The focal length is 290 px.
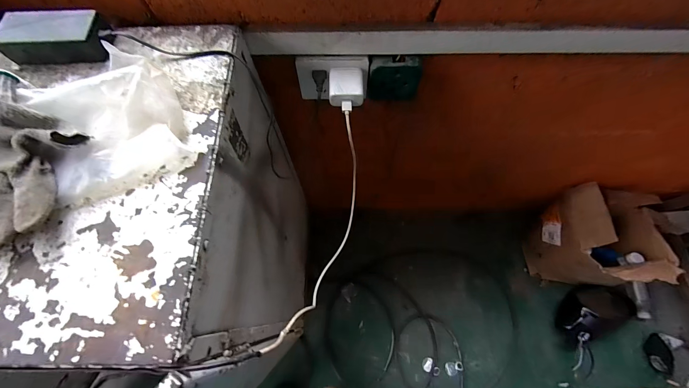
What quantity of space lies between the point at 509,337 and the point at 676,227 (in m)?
0.709

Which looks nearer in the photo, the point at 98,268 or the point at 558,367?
the point at 98,268

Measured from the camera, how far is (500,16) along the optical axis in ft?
1.402

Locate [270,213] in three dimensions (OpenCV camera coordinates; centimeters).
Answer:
(-14.5, 3.8, 56.8)

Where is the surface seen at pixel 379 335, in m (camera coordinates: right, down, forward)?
(0.127, 0.504, 1.041)

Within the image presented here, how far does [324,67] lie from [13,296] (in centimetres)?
45.8

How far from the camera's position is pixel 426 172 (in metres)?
1.051

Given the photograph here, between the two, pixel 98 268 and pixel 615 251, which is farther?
pixel 615 251

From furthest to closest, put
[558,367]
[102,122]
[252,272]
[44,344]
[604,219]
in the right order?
[558,367] → [604,219] → [252,272] → [102,122] → [44,344]

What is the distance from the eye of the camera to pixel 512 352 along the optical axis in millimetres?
1017

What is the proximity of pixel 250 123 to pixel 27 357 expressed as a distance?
35.1cm

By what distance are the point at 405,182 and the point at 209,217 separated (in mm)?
869

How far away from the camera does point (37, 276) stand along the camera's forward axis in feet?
0.911

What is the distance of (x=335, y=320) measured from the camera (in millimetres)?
1055

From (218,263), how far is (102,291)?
0.106 m

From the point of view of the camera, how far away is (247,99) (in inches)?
17.21

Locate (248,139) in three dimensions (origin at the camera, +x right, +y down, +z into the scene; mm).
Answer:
(-150, -85, 455)

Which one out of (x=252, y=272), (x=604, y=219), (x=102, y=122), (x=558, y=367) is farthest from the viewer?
(x=558, y=367)

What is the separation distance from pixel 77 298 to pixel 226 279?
0.453 feet

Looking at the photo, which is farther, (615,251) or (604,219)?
(615,251)

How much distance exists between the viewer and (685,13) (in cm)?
44.1

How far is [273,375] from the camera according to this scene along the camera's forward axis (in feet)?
3.097

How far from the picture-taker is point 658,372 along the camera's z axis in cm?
99.3
